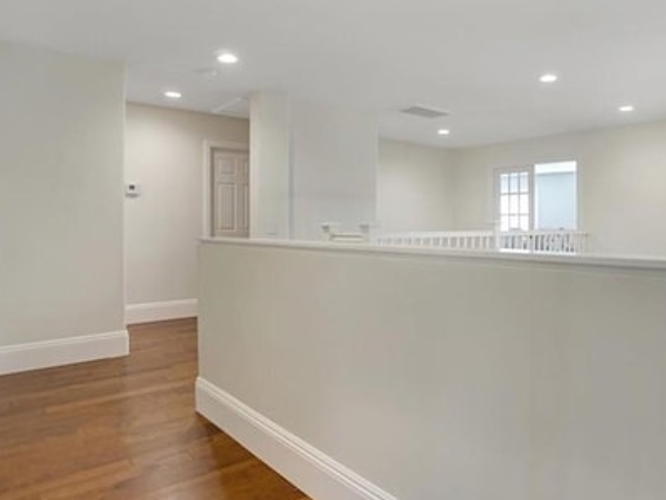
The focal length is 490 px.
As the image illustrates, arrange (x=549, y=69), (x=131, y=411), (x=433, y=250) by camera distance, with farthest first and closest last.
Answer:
(x=549, y=69), (x=131, y=411), (x=433, y=250)

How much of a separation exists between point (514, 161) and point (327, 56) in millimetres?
4506

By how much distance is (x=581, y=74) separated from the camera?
13.3 feet

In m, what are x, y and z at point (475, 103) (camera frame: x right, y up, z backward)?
(1.61, 1.65, -5.26)

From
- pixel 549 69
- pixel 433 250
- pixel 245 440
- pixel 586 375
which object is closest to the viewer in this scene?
pixel 586 375

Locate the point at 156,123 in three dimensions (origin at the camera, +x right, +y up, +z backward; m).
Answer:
(-1.95, 1.45, -5.96)

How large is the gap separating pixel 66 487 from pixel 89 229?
8.08 ft

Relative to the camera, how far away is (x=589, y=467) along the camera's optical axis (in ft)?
3.58

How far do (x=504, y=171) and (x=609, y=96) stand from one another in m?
3.01

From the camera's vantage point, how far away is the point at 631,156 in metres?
5.91

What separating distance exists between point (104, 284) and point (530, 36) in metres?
3.91

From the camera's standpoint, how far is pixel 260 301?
2476mm

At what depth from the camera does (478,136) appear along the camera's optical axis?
723cm

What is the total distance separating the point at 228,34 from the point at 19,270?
2.38 metres

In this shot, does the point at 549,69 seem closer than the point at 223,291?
No

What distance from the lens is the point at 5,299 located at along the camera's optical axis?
13.3ft

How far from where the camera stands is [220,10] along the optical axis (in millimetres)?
3257

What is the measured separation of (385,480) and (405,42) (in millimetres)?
3050

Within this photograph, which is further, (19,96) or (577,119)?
(577,119)

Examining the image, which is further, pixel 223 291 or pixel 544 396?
pixel 223 291

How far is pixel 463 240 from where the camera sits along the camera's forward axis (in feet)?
17.6

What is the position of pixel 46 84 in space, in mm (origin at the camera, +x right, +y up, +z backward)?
(-2147, 1267, -4137)

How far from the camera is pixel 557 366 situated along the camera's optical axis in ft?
3.80
